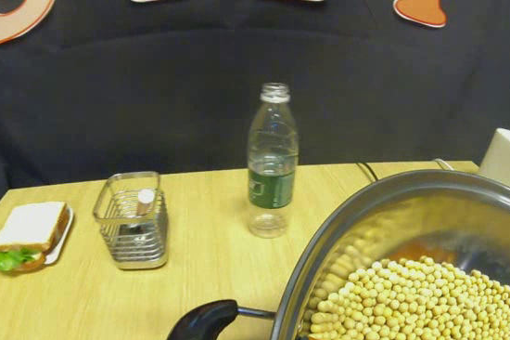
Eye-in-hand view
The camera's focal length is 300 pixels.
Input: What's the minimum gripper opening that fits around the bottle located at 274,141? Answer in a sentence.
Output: The bottle located at 274,141 is roughly 5.9 cm across.
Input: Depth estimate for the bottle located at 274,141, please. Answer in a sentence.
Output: Relative to the camera, the bottle located at 274,141 sits at a depth of 32.5 cm.
